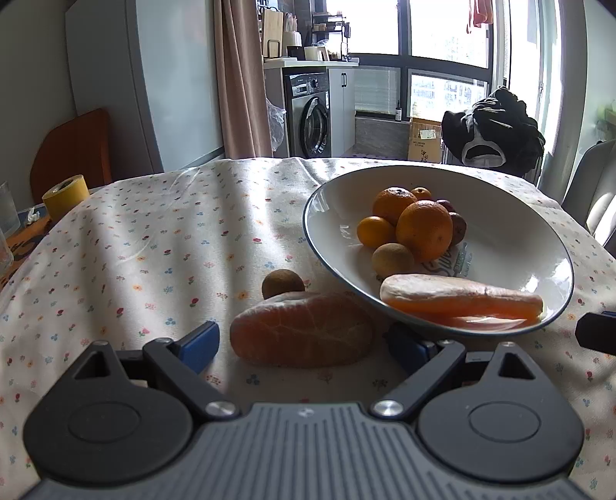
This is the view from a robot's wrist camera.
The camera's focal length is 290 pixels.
Give the true size of the peeled orange segment at x=302, y=333 along its longest axis. In centimetres, please. Digits only. 7.3
Do you know how wide the peeled orange segment at x=302, y=333 is in centimetres? Digits only. 3.9
What depth does the camera see the white bowl at x=323, y=215 at in centimetres? Digits only. 20.4
Checking: how far is the peeled orange segment at x=302, y=333 from my camera right now in centimetres? Digits only. 13.7
Is the yellow tape roll at x=66, y=196 or the small brown fruit at x=282, y=284 the nearer one? small brown fruit
